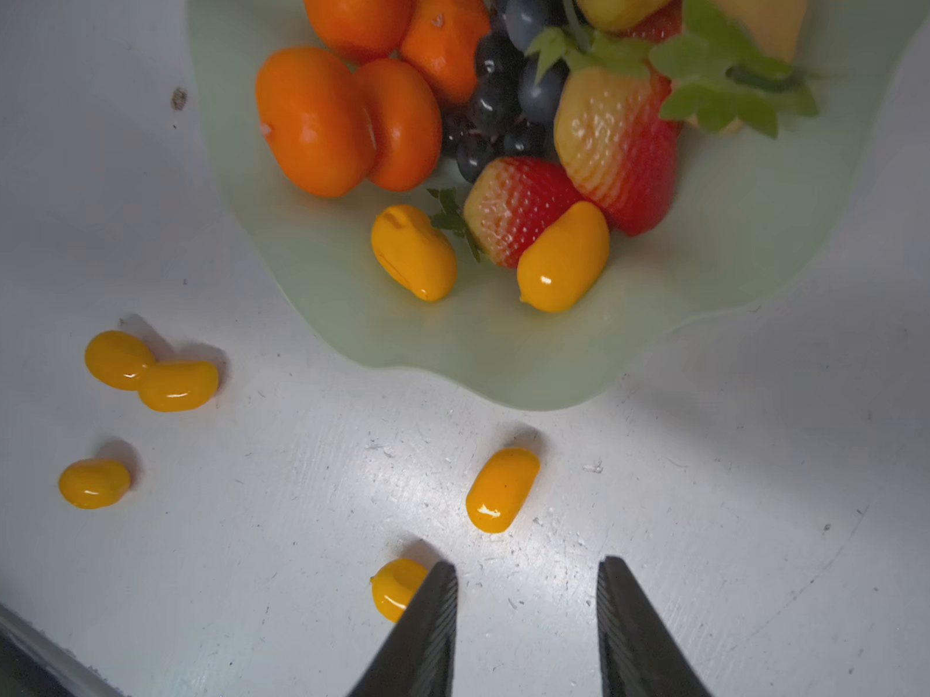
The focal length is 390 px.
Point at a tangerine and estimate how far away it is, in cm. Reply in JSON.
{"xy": [315, 122], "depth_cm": 12.8}
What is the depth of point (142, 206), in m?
0.22
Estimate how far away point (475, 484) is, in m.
0.17
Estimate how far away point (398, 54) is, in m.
0.15
